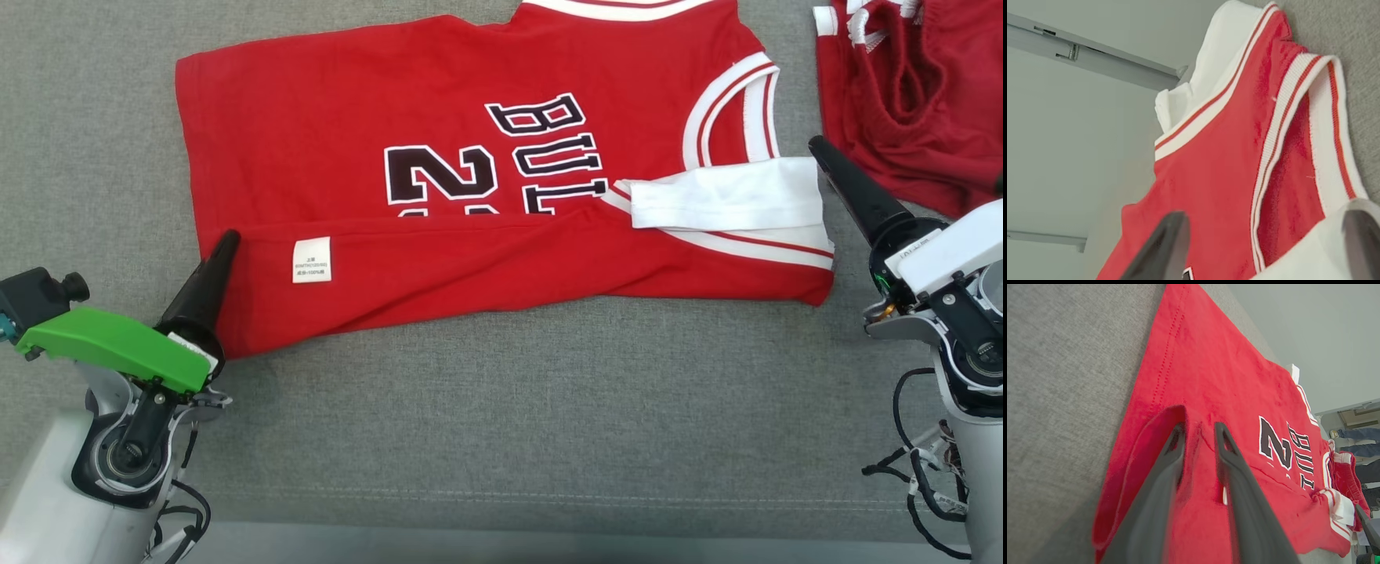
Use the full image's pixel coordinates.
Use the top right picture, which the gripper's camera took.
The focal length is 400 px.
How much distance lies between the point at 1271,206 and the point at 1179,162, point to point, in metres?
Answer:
0.111 m
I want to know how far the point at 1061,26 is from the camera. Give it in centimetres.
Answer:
74.2 cm
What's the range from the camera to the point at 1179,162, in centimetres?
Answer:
28.5 cm
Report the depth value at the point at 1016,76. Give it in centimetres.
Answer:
84.2 cm
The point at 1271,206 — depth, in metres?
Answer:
0.186 m
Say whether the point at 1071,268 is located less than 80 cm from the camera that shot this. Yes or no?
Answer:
No
